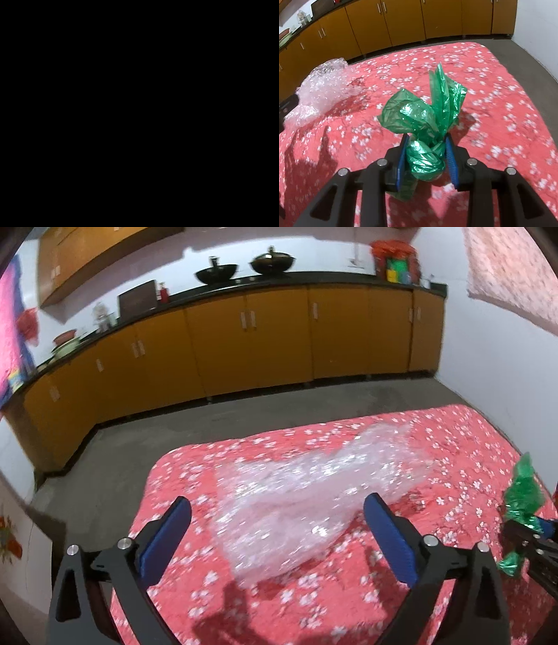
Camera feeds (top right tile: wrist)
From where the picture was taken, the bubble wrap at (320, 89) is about 155 mm away.
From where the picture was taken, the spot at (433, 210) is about 97 mm away.
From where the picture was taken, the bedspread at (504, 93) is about 159 mm away.
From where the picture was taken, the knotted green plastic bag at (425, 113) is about 103 mm away.
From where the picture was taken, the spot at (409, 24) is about 1123 mm away.
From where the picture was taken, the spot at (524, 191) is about 44 mm away.
